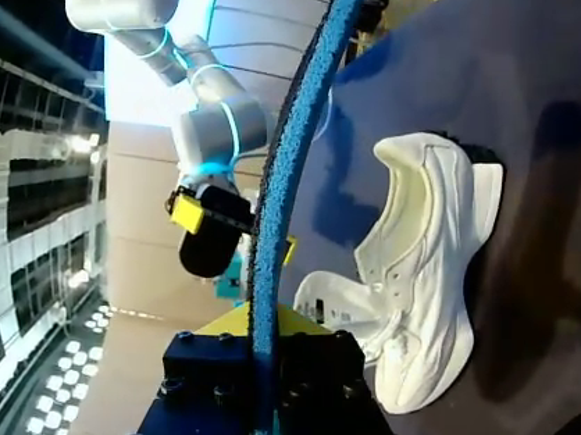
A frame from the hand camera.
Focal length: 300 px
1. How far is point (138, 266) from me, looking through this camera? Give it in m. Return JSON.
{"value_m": 2.41}
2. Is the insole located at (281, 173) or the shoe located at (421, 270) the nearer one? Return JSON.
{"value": "insole"}
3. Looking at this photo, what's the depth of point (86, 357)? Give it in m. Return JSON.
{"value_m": 4.27}
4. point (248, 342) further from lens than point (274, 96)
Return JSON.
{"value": false}
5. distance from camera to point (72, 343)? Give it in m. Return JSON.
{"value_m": 4.36}
